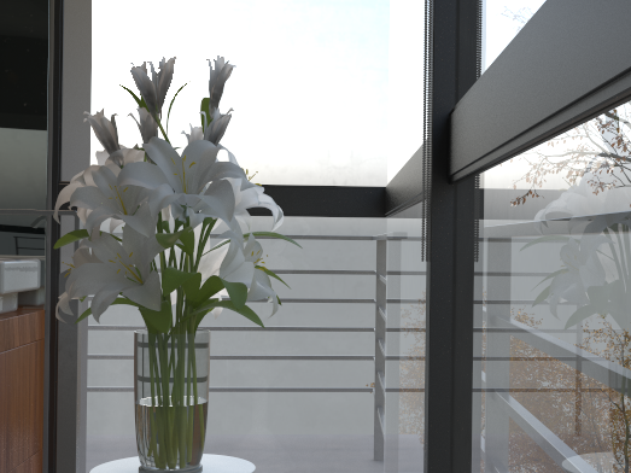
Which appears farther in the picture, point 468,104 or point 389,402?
point 389,402

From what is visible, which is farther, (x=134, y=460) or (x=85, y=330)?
(x=85, y=330)

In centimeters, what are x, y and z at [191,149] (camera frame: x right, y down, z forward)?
(-22, -16, 198)

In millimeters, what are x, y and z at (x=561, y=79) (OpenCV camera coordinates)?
(155, -99, 662)

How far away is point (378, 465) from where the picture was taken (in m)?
8.67

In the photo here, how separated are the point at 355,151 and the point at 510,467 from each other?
1544 inches

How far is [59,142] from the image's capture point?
3234 millimetres

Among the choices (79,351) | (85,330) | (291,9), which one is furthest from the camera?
(85,330)

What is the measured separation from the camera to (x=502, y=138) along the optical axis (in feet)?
2.96

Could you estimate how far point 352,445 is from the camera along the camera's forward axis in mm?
8850

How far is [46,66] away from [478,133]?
238 cm

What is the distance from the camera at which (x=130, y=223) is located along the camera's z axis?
190 centimetres

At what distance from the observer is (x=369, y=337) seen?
18.0 feet

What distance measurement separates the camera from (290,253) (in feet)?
18.5

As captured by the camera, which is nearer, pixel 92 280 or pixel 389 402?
pixel 92 280

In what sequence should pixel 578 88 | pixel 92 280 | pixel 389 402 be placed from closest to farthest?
pixel 578 88 < pixel 92 280 < pixel 389 402

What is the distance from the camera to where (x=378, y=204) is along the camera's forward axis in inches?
126

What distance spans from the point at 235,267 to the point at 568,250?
696 mm

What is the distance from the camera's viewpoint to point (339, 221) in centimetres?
570

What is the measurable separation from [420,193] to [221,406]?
3.76m

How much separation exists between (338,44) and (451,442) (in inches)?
143

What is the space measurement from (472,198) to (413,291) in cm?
28

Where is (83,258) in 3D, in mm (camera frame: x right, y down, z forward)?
(-415, 40, 1990)
